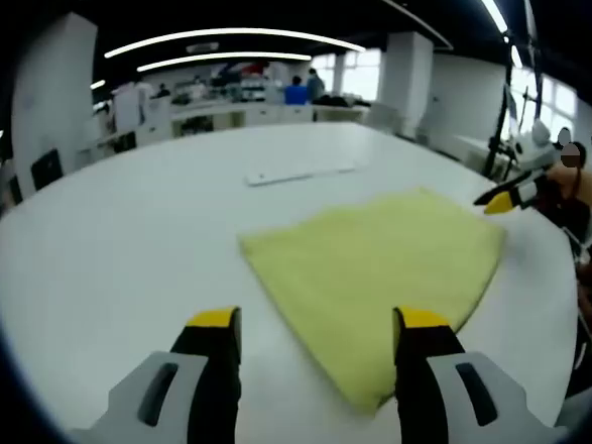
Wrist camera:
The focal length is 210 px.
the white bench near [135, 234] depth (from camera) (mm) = 242
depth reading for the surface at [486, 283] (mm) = 170
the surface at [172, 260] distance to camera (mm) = 209
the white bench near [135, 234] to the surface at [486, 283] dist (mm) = 460
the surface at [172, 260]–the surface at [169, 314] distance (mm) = 72
